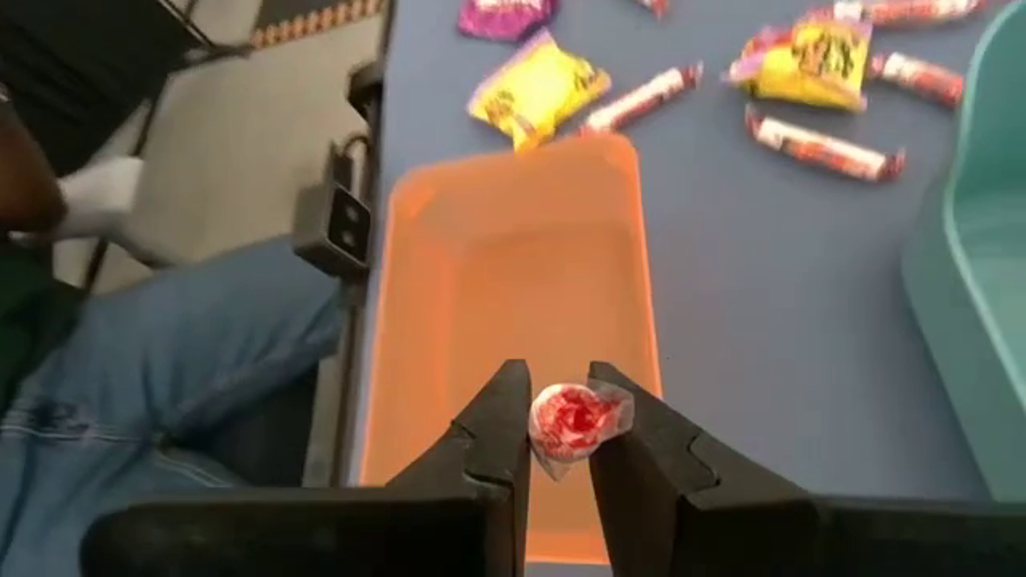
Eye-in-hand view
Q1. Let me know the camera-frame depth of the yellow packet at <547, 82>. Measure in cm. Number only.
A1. 32.9

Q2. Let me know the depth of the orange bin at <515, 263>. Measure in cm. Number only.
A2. 30.8

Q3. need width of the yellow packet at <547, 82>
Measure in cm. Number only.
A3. 6.7

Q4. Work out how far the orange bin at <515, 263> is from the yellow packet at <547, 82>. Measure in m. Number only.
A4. 0.120

